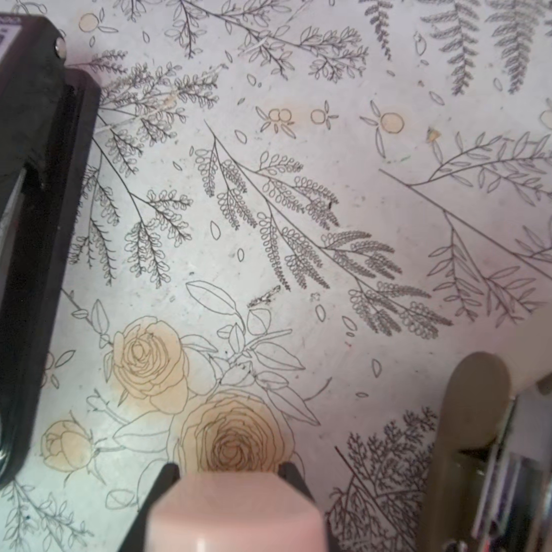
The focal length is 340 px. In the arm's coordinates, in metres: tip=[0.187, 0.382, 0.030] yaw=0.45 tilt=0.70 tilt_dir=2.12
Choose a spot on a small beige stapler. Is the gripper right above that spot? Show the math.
Small beige stapler: pixel (484, 416)
Spot straight below the gripper: (231, 467)
Offset right in the picture: about 0.070 m
Offset up in the picture: about 0.017 m
Picture right, in the arm's axes = (cos(yaw), sin(yaw)) = (cos(0.45), sin(0.45)) = (0.900, 0.435)
Picture up, in the arm's axes = (-sin(yaw), cos(yaw)) = (-0.435, 0.900)
Move = offset right * picture right + offset up * picture up = 0.070 * (0.900, 0.435) + 0.017 * (-0.435, 0.900) = (0.056, 0.046) m
Goal = tip + move = (0.187, 0.382) + (0.056, 0.046) = (0.243, 0.428) m
Length of the move = sqrt(0.056^2 + 0.046^2) = 0.072 m
Lined up (within 0.02 m)? 0.072 >= 0.02, so no
